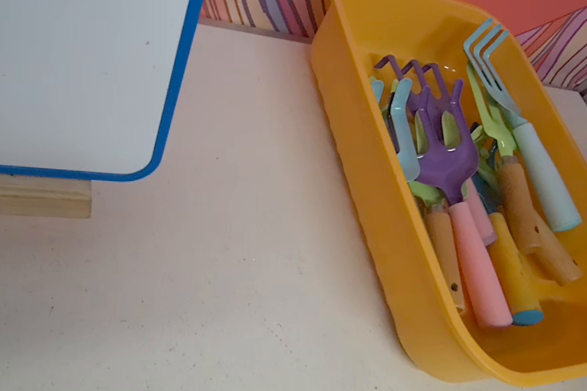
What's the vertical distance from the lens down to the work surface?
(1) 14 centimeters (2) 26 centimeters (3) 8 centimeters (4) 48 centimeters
2
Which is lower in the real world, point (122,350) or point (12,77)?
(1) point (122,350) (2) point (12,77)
1
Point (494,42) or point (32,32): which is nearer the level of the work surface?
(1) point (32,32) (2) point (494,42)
2
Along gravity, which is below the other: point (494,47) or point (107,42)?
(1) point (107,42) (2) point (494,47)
2
